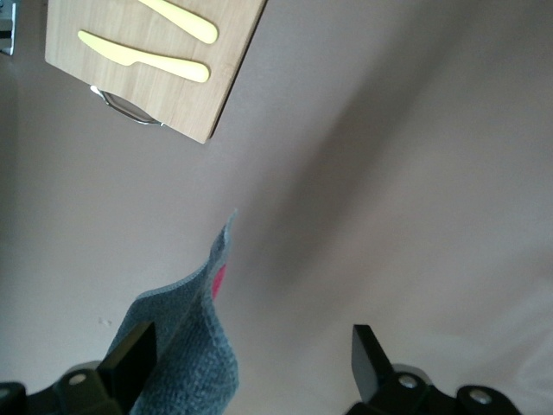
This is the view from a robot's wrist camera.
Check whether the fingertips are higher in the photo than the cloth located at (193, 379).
Yes.
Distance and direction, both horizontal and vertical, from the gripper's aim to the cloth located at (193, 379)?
Move the gripper 0.9 inches left and 0.2 inches down.
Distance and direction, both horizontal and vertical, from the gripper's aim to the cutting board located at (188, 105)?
Move the gripper 4.1 inches left and 6.4 inches up.
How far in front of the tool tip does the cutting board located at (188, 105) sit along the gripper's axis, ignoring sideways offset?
Estimated 11.7 inches.
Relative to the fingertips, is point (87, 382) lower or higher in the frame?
In the frame, point (87, 382) appears lower than the fingertips.
